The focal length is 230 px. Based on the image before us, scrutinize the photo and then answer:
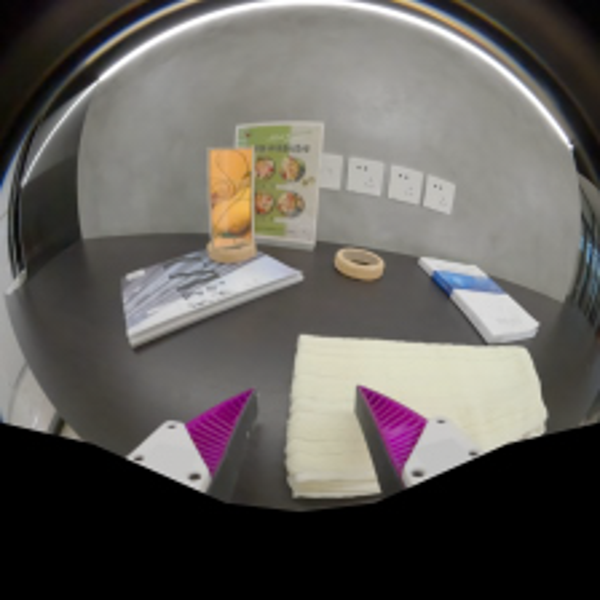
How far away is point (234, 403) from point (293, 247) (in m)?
0.47

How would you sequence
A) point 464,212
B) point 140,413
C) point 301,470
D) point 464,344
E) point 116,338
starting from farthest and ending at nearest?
point 464,212, point 464,344, point 116,338, point 140,413, point 301,470

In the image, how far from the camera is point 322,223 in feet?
1.88

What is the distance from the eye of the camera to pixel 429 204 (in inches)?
19.62

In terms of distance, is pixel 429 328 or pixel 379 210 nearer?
pixel 429 328

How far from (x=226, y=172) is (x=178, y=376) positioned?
13.52 inches

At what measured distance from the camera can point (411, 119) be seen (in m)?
0.39

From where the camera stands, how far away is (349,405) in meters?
0.19

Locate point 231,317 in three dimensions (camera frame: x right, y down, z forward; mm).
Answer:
(-97, 25, 320)

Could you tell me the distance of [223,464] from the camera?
0.253 ft

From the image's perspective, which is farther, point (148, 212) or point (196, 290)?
point (148, 212)

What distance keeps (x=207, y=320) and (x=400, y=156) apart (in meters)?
0.55

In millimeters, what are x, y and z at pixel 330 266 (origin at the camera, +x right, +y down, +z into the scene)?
(63, -69, 484)

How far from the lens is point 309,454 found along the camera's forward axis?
0.15 m

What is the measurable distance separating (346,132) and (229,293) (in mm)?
455

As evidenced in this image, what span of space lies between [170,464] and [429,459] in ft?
0.33

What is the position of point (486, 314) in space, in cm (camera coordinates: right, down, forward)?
(33.9, 2.8, 32.5)

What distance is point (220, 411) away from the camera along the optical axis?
0.400 ft

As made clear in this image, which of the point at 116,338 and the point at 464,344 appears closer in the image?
the point at 116,338

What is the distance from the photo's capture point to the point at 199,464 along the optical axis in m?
0.07

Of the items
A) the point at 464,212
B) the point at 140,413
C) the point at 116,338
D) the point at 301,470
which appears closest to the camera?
the point at 301,470

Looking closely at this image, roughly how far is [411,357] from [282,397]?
153mm

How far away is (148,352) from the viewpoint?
0.24 metres
